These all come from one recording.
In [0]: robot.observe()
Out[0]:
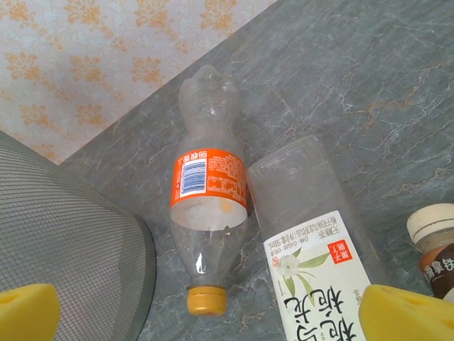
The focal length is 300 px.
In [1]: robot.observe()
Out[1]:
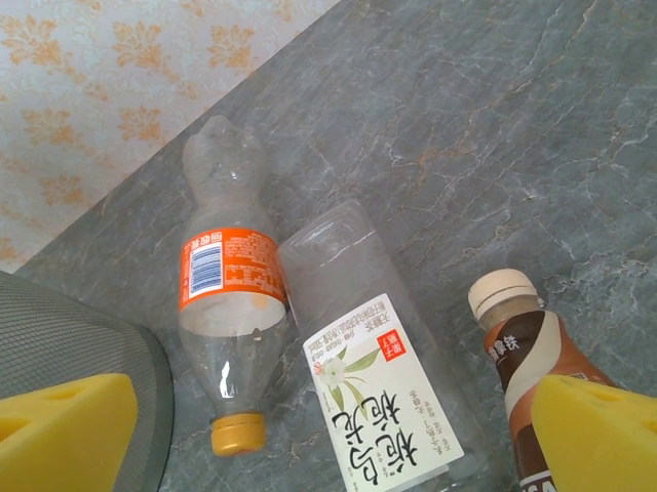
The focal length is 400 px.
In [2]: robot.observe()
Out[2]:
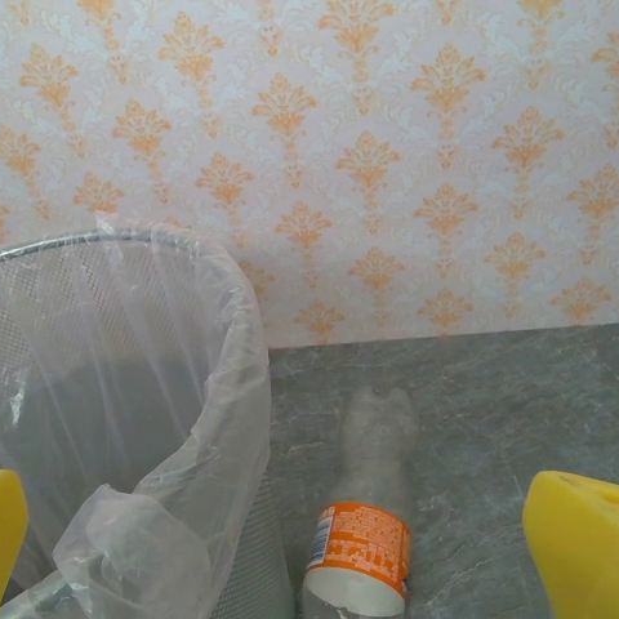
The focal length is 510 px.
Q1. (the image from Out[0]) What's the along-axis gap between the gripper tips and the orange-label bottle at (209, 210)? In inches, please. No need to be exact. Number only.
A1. 6

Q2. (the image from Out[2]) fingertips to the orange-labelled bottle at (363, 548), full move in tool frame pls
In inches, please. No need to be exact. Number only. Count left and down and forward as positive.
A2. [-2, 9, 7]

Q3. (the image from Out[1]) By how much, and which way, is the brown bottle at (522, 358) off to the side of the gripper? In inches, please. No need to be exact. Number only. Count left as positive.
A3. -3

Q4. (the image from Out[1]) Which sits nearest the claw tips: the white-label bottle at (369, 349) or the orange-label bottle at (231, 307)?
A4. white-label bottle

